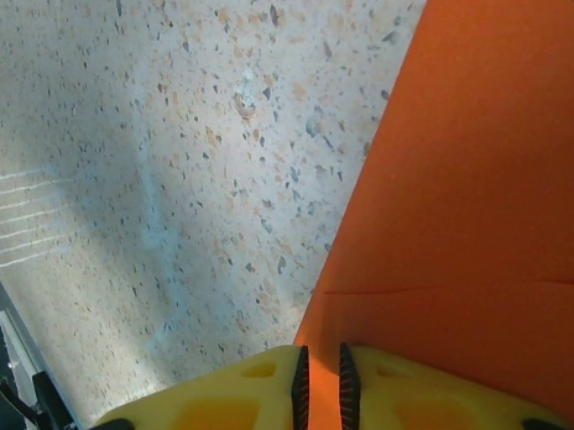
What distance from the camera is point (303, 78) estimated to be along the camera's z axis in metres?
0.087

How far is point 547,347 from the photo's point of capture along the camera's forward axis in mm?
62

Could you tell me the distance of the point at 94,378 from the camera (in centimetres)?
29.5

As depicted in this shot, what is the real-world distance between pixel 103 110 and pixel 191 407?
0.417ft

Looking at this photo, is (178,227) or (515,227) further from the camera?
(178,227)

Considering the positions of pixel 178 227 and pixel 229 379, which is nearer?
pixel 229 379

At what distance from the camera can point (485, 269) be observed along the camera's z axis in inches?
2.58

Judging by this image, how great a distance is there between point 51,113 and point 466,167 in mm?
208

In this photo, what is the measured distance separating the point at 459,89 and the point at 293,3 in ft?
0.123

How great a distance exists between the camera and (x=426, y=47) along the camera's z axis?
0.064m

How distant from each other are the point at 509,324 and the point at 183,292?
0.111 metres

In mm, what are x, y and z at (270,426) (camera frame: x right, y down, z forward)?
(-2, 27, 63)

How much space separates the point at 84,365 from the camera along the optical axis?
307 millimetres

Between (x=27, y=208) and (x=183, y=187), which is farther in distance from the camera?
(x=27, y=208)

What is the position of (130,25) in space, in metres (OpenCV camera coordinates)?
(-0.044, -0.053, 0.136)

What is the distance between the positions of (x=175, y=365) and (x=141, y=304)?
0.090 feet

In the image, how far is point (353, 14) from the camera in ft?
0.242

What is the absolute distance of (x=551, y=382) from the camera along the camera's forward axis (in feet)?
0.206

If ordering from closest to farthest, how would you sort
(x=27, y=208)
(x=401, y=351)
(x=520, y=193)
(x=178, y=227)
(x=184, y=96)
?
(x=520, y=193), (x=401, y=351), (x=184, y=96), (x=178, y=227), (x=27, y=208)

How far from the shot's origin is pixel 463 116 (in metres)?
0.062

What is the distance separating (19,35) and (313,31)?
0.674 feet

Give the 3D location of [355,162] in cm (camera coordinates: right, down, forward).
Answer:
(1.2, -0.9, 8.2)

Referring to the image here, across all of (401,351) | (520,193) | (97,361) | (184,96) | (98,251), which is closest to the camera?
(520,193)
